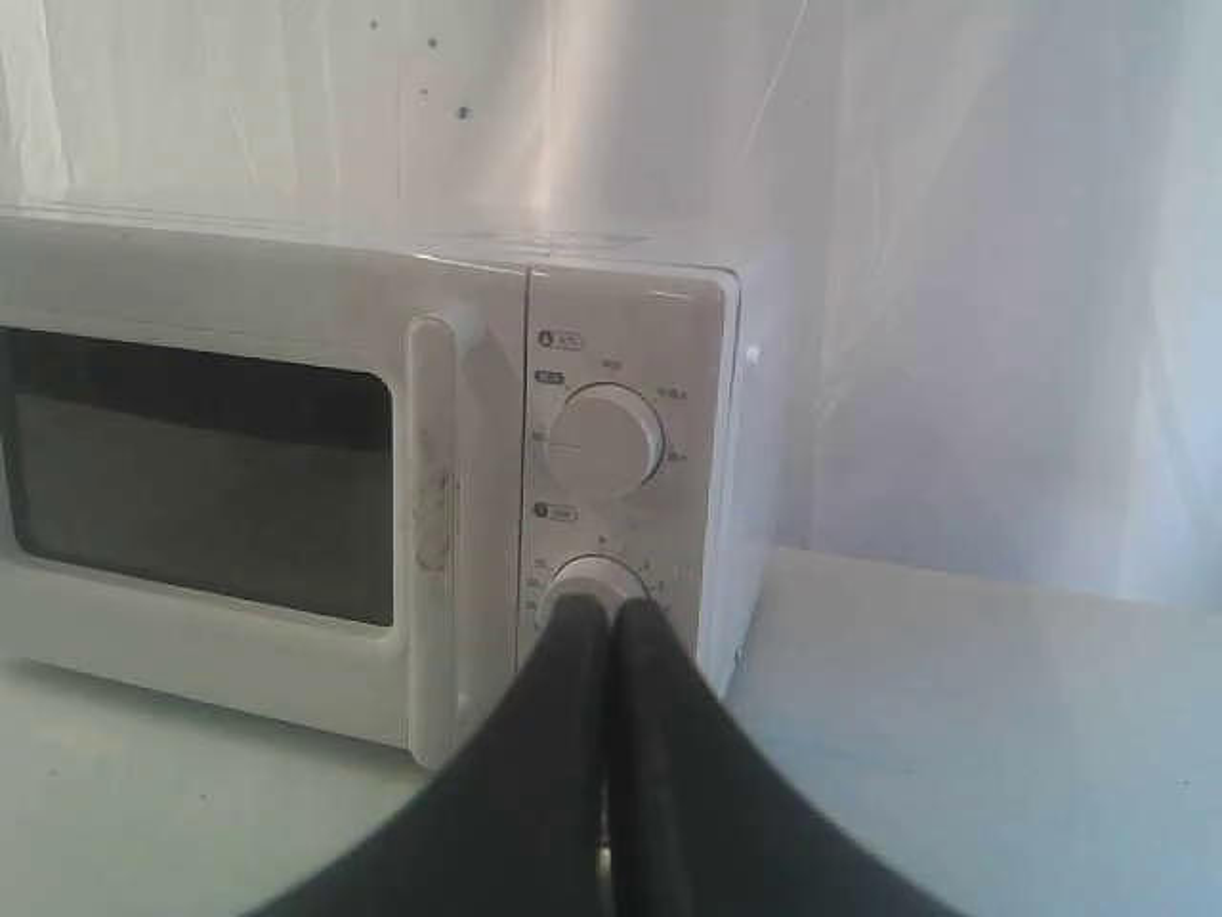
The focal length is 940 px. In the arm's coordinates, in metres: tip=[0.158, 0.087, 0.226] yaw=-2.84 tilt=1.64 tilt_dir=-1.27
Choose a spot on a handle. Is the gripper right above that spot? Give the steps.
Handle: at (436, 537)
Where the gripper would land: below the picture
Error right in the picture ≈ -0.067 m
Error up in the picture ≈ 0.247 m
Picture right, in the arm's axes = (cos(yaw), sin(yaw)) = (cos(-2.84), sin(-2.84)) = (-0.955, -0.297)
Picture up, in the arm's axes = (-sin(yaw), cos(yaw)) = (0.297, -0.955)
Move = error right * picture right + error up * picture up = -0.067 * (-0.955, -0.297) + 0.247 * (0.297, -0.955) = (0.137, -0.216) m
Target = tip + move = (0.158, 0.087) + (0.137, -0.216) = (0.295, -0.129) m
Length of the move = sqrt(0.137^2 + (-0.216)^2) = 0.256 m
Lined up (within 0.02 m)? 0.256 >= 0.02, so no
